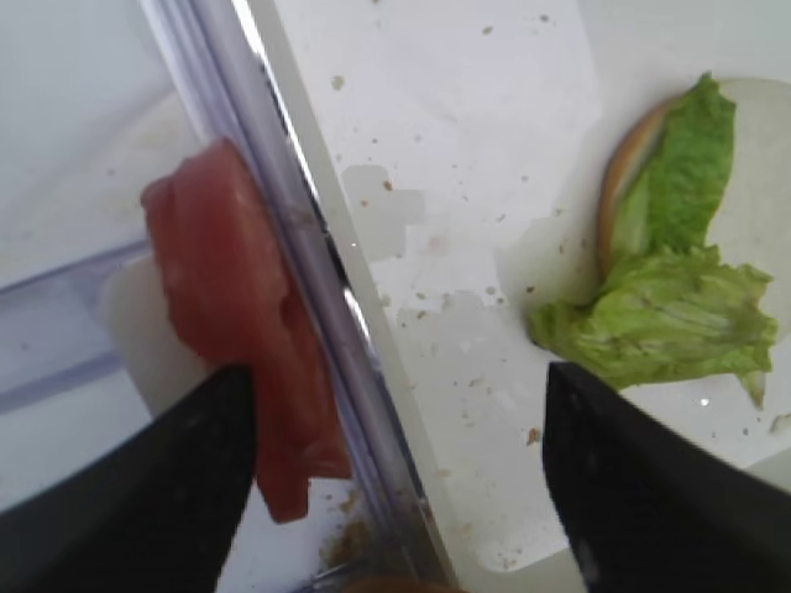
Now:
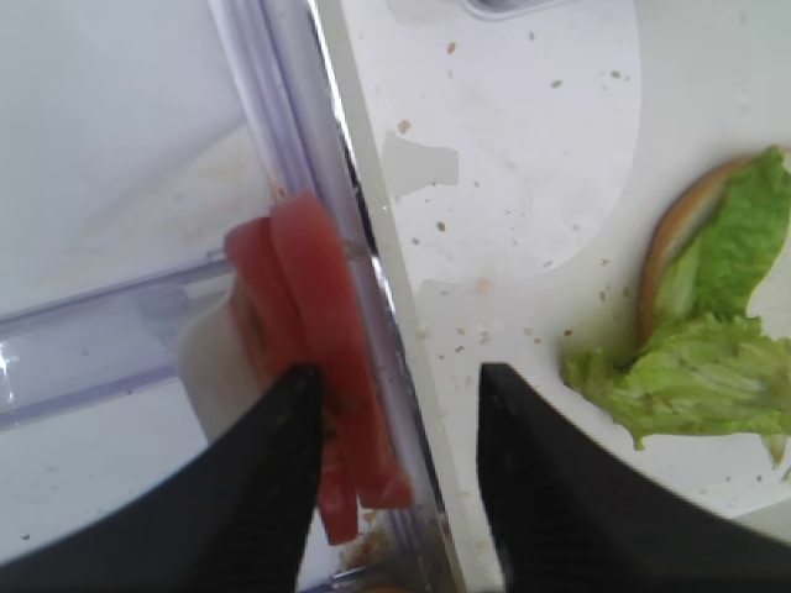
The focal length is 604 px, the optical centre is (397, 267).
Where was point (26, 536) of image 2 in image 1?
out of view
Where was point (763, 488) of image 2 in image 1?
[752, 442]
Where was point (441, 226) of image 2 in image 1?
[388, 186]
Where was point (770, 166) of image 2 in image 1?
[706, 92]
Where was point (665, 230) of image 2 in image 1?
[614, 171]
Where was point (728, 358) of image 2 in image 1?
[692, 294]
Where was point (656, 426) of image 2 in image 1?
[629, 373]
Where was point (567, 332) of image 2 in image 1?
[530, 289]
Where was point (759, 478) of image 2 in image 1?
[745, 432]
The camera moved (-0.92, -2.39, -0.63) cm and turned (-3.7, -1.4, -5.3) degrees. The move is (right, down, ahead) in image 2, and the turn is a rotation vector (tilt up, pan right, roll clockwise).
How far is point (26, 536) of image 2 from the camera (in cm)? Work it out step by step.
Match in image 1: out of view, so can't triangulate
Depth ≈ 20.6 cm
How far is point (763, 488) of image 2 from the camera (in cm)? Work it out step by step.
Match in image 1: (752, 442)
Lens distortion: small
Without the rotation = (752, 442) rotated by (3.7, 1.4, 5.3) degrees = (749, 435)
Disparity in y = 435 - 488 = -53 px
Pixels from centre = 435 - 267 = 168 px
Depth = (focal length × move down - pixels from centre × move ahead) / disparity = (604 × (-2.39) - 168 × (-0.63)) / (-53) = (-1443.56 - (-105.84)) / (-53) = -1337.72 / (-53) = 25.2 cm
